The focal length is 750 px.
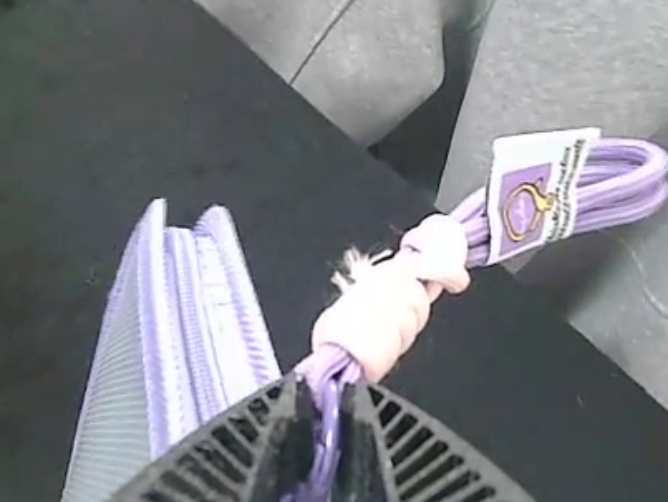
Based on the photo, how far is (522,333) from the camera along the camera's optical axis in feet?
1.44

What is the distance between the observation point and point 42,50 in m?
0.47

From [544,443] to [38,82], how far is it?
35.6 centimetres

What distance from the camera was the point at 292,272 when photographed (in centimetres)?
42.0

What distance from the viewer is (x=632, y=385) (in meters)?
0.43

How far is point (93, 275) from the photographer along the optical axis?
15.50 inches

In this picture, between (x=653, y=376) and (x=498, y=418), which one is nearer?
(x=498, y=418)

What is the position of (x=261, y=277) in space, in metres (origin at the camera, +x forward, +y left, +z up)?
(0.414, 0.040, -0.015)

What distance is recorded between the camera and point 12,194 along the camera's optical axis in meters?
0.41

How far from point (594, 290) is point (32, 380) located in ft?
1.48

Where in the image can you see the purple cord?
[624, 184]

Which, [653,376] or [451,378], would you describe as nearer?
[451,378]

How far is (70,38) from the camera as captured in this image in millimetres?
481

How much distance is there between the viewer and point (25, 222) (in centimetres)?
40.2

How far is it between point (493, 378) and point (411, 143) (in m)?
0.28

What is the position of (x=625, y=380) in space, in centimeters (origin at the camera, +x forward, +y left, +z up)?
(43.4, -17.5, -7.8)

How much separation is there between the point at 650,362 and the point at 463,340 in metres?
0.25
